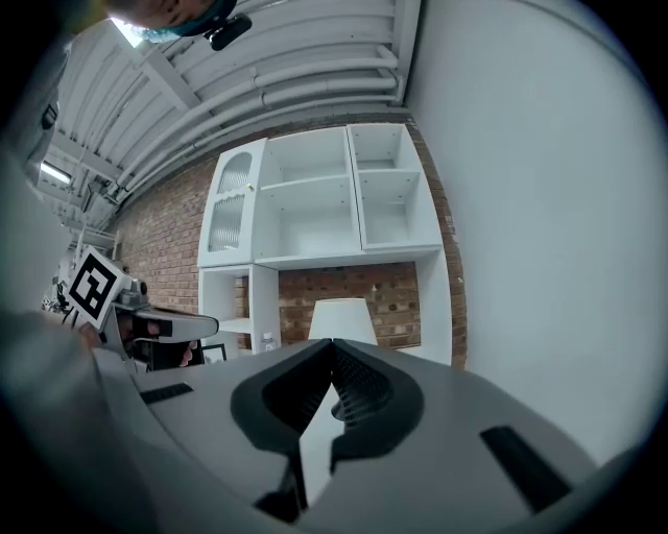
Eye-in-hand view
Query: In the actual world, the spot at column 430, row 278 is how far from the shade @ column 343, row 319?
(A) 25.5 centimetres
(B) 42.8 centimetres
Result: B
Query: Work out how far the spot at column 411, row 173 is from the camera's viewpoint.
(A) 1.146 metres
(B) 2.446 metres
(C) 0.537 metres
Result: C
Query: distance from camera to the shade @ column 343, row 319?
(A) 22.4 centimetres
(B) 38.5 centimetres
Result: B
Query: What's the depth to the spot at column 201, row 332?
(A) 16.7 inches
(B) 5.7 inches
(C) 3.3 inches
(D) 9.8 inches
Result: B
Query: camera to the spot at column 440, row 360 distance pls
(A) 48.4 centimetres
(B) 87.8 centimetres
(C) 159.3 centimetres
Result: A
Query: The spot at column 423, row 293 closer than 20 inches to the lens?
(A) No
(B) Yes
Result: A
